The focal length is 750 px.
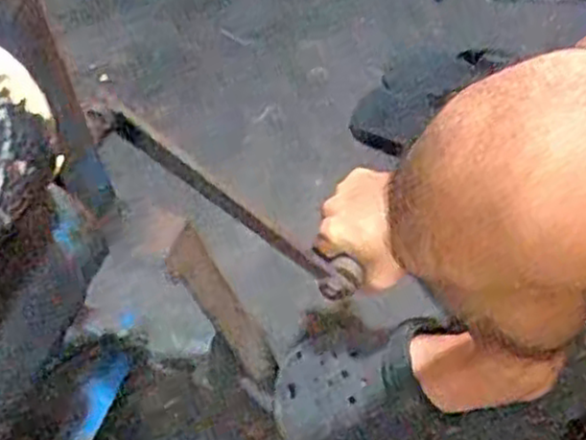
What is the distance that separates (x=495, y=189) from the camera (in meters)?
0.295

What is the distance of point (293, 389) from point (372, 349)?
0.082 m

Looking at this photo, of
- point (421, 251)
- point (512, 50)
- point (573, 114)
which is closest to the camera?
point (573, 114)

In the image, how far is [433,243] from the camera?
1.120 feet

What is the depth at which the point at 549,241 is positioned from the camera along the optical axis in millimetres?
299

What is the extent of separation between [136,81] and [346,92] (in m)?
0.315

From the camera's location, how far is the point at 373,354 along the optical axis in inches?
26.66

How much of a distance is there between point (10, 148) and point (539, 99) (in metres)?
0.242

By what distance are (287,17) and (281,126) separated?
0.212 m

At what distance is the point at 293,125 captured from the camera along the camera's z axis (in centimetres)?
103.2

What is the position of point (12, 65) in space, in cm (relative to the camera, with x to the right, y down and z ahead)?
(-13.5, -7.4, 36.2)

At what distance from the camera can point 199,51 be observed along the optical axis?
110.6 cm

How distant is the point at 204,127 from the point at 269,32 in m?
0.220

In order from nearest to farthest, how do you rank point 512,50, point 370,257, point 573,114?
point 573,114 < point 370,257 < point 512,50

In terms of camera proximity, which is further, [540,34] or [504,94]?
[540,34]

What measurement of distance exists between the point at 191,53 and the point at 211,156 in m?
0.198

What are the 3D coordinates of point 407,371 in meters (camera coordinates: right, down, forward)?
(0.102, 0.136, 0.675)

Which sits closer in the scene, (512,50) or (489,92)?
(489,92)

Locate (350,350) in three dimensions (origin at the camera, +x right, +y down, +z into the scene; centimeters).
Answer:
(5.2, 11.7, 67.5)

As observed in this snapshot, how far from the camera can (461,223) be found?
31.6 cm

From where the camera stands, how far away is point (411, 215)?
348 mm

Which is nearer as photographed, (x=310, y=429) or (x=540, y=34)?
(x=310, y=429)

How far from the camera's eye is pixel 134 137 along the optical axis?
0.561 meters
